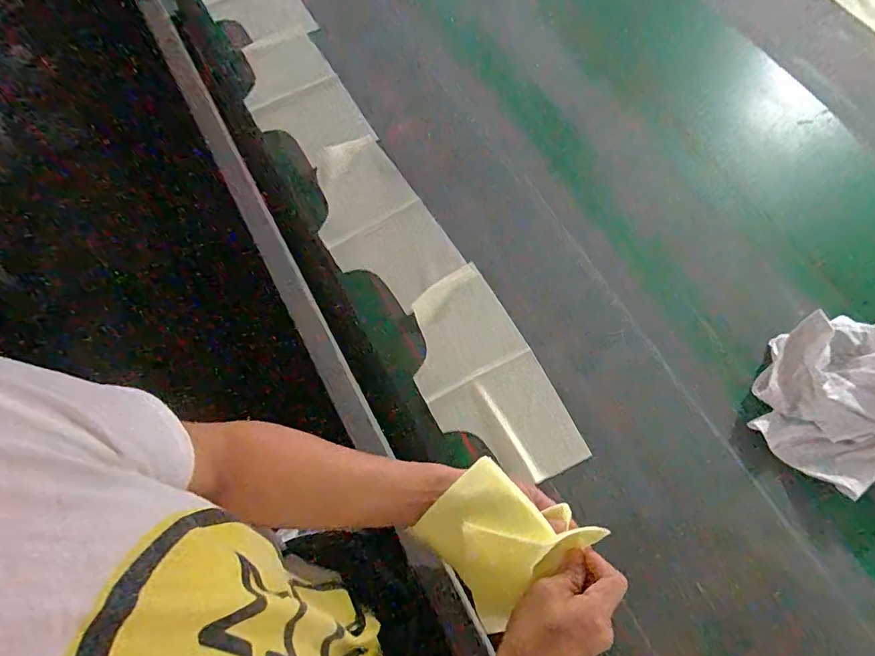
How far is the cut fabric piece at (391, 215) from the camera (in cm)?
70.7
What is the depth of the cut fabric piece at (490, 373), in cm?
62.8
